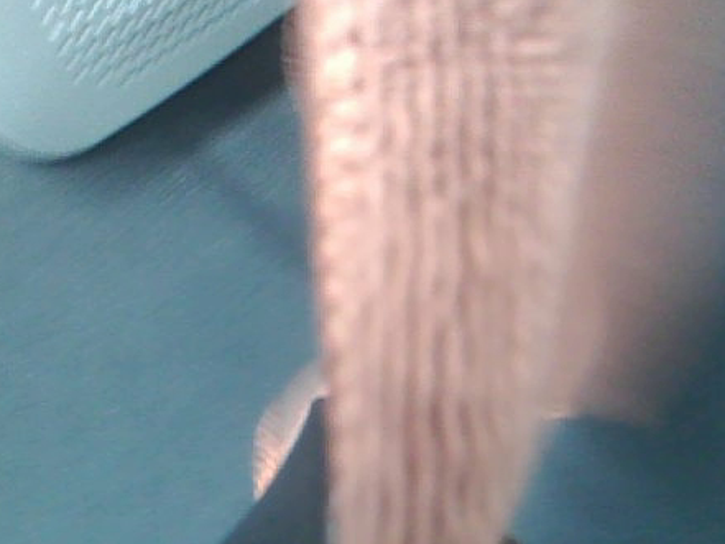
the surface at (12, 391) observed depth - 0.397 m
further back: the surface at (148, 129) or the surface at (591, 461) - the surface at (148, 129)
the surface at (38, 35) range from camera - 0.372 m
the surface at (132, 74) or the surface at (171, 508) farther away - the surface at (132, 74)
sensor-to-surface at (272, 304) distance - 0.414 m
